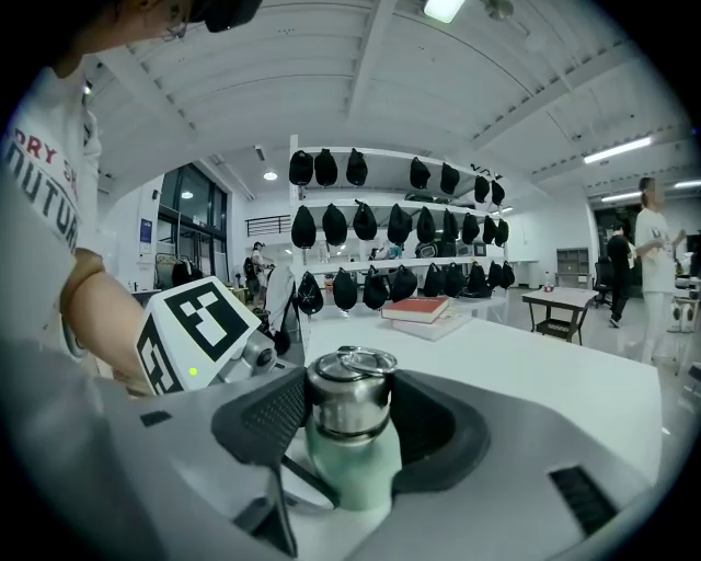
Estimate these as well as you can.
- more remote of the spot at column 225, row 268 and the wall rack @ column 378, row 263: The spot at column 225, row 268.
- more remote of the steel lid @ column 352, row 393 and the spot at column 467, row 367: The spot at column 467, row 367.
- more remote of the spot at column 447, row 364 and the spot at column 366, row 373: The spot at column 447, row 364.
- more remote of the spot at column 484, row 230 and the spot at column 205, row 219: The spot at column 205, row 219.
